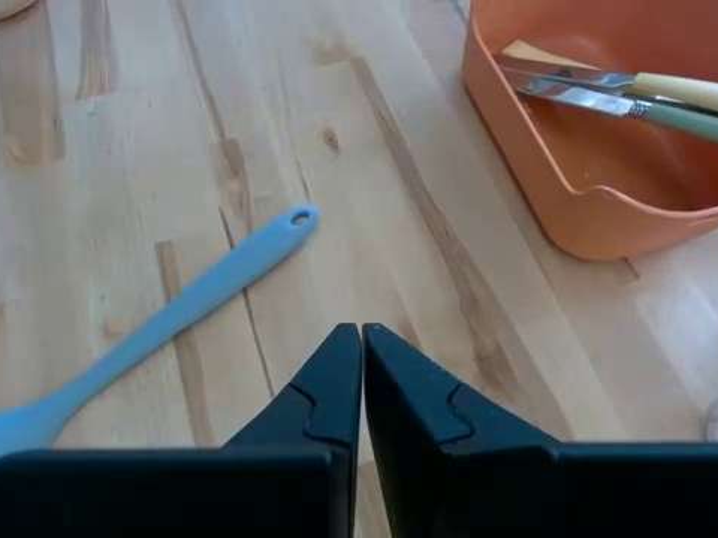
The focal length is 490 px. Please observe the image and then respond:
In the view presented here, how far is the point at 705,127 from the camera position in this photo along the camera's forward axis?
0.909 feet

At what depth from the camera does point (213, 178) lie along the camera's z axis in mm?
311

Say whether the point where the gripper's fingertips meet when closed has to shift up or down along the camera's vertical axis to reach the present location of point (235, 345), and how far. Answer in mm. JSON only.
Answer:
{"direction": "down", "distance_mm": 24}

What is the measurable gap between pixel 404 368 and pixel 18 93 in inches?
14.69

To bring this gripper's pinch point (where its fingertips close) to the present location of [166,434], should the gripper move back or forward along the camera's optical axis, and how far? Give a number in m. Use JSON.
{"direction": "forward", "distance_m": 0.135}

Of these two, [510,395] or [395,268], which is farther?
[395,268]

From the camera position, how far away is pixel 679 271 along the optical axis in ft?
1.03

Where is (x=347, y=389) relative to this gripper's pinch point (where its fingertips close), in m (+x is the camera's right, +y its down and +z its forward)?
(-0.004, 0.000, -0.035)

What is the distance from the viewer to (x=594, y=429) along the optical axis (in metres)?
0.27

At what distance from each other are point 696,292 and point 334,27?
1.012 ft

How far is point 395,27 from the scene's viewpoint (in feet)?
1.26

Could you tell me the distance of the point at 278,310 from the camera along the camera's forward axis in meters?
0.28

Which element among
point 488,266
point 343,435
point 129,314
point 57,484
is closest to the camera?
point 57,484

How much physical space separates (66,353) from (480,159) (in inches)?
11.09

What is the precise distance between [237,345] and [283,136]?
0.483ft

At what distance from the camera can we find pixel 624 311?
0.30 metres

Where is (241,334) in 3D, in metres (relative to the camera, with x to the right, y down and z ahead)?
(-0.066, 0.036, 0.270)

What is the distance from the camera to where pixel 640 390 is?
0.28 m

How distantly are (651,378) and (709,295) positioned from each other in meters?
0.07

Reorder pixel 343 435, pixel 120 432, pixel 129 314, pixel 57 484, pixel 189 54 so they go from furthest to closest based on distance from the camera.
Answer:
pixel 189 54 → pixel 129 314 → pixel 120 432 → pixel 343 435 → pixel 57 484

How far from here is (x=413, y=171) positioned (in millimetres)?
328

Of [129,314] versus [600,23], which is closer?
[129,314]

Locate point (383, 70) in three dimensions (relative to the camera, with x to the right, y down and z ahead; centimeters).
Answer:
(1.8, -14.6, 36.2)

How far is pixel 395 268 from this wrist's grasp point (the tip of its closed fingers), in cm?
18.9

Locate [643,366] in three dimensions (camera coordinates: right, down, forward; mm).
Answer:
(160, 55, 286)

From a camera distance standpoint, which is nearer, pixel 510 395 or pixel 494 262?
pixel 510 395

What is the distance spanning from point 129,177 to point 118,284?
76mm
